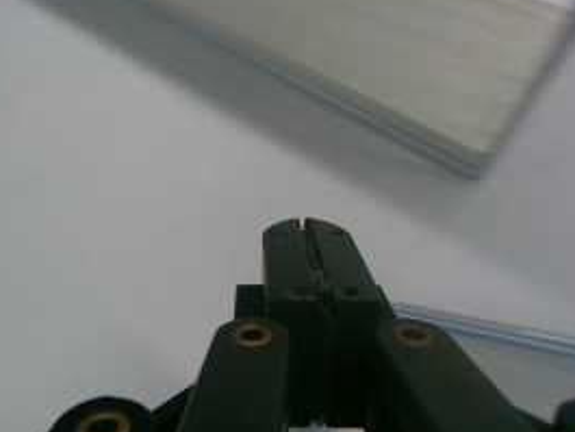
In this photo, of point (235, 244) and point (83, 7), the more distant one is point (83, 7).
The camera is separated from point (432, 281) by 0.204 m.
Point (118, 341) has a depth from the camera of 0.181 m.
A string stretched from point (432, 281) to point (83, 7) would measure 0.280 m.
